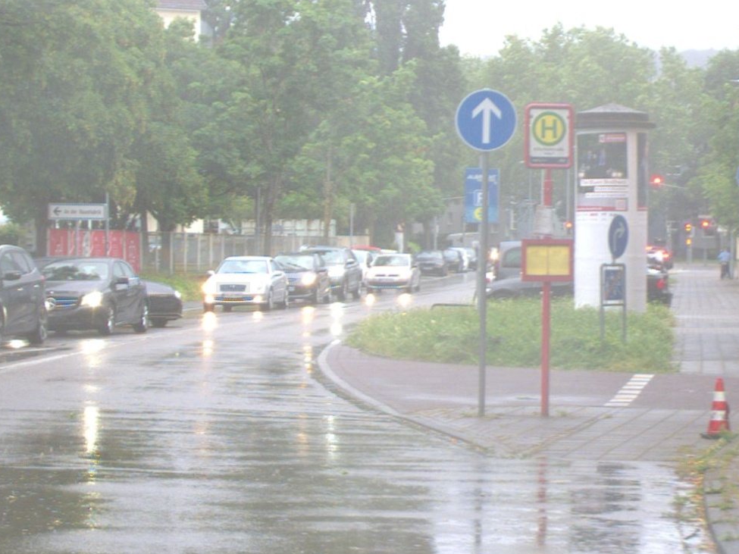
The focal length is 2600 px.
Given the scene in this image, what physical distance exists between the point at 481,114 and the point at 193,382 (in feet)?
12.4

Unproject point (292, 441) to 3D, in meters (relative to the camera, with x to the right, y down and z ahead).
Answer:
(-0.74, 1.58, 25.07)

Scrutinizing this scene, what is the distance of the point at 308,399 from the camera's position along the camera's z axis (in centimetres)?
2509

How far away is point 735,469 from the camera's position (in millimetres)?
18805

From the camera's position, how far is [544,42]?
24.9m

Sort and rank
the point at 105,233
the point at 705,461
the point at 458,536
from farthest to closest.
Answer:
the point at 105,233
the point at 458,536
the point at 705,461

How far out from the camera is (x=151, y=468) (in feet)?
217

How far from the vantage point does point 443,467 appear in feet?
82.3

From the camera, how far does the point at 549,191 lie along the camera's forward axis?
24942 millimetres

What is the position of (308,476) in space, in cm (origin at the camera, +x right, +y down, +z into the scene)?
(-58, 190, 2493)

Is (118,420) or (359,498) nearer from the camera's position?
(359,498)

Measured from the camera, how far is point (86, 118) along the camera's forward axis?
64754 millimetres

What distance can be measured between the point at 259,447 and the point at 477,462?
2096 millimetres

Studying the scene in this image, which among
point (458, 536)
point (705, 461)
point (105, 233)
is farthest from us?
point (105, 233)

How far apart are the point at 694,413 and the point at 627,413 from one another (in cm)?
69

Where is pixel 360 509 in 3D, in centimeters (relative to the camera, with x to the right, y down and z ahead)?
(-9, 223, 2508)

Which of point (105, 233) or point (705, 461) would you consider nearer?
point (705, 461)

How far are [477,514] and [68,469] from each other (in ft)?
137

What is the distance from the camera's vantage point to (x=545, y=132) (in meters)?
25.0

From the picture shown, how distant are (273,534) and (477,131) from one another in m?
4.31

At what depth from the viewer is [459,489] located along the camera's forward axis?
24.9 metres

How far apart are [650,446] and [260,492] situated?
14.8 feet
